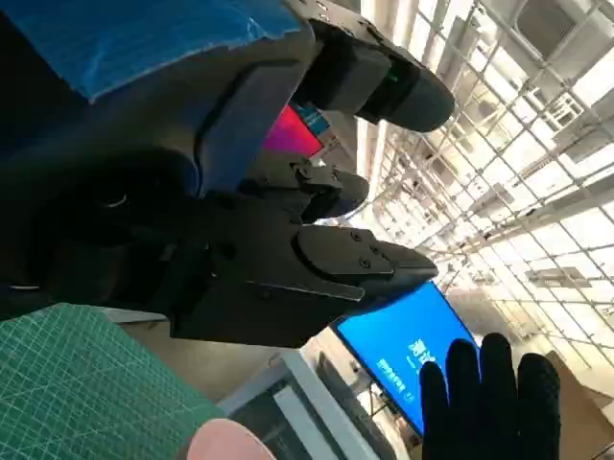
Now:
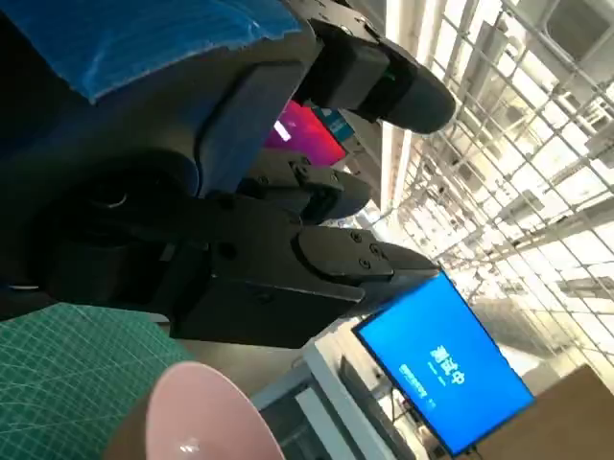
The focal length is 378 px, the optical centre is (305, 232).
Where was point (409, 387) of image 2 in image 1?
[387, 382]
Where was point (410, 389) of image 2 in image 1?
[388, 384]
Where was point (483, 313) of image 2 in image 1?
[456, 305]
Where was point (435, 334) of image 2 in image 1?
[413, 328]
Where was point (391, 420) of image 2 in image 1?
[370, 414]
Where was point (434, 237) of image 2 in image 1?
[408, 230]
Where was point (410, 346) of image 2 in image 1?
[388, 340]
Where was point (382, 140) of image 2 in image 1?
[357, 134]
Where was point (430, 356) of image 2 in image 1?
[408, 349]
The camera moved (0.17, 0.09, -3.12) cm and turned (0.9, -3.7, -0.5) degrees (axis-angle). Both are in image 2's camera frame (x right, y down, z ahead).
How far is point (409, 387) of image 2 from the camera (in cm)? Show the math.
Match in image 1: (387, 382)
Lens distortion: small
Without the rotation = (387, 382) rotated by (-0.9, 3.7, 0.5) degrees = (412, 392)
Parallax in y = 392 - 387 = 5 px, too small to triangulate
Depth ~ 119.4 cm
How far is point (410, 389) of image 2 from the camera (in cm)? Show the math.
Match in image 1: (388, 384)
Lens distortion: small
Without the rotation = (388, 384) rotated by (-0.9, 3.7, 0.5) degrees = (413, 394)
Parallax in y = 394 - 389 = 5 px, too small to triangulate
Depth ~ 119.4 cm
